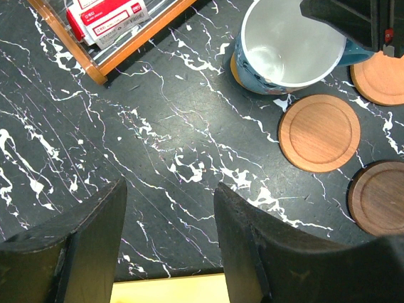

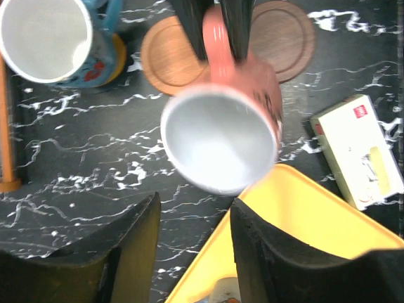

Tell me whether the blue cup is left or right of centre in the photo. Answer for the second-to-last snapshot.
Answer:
Right.
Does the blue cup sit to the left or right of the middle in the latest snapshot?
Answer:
Left.
